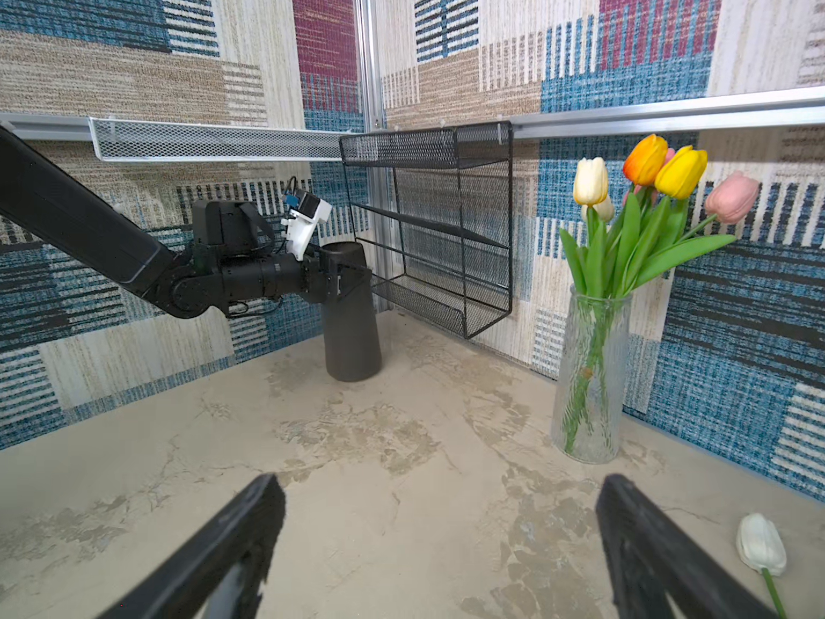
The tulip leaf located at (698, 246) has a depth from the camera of 0.351 m.
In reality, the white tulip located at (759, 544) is 0.037 m wide.
